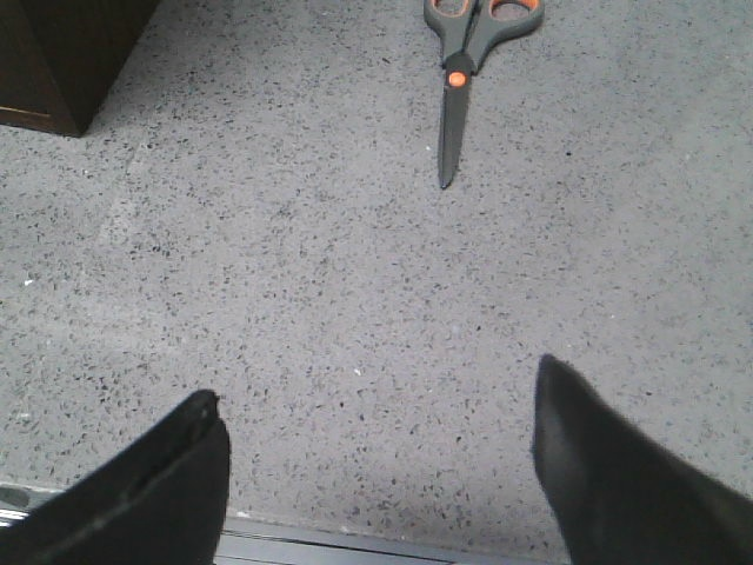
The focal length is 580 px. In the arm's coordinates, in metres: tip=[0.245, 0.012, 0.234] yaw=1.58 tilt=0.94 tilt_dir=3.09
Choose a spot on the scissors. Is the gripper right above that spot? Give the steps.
Scissors: pixel (468, 32)
Going straight down, the gripper lands at: (361, 536)
Offset right in the picture ≈ 0.068 m
Offset up in the picture ≈ 0.296 m
Picture right, in the arm's axes = (cos(yaw), sin(yaw)) = (cos(1.58), sin(1.58)) = (-0.009, 1.000)
Picture up, in the arm's axes = (-sin(yaw), cos(yaw)) = (-1.000, -0.009)
Move = offset right × picture right + offset up × picture up = 0.068 × (-0.009, 1.000) + 0.296 × (-1.000, -0.009) = (-0.297, 0.065) m
Goal = tip + move = (0.245, 0.012) + (-0.297, 0.065) = (-0.052, 0.077) m
Distance to move = √((-0.297)² + 0.065²) = 0.304 m
Lined up (within 0.02 m)? 0.304 ≥ 0.02, so no
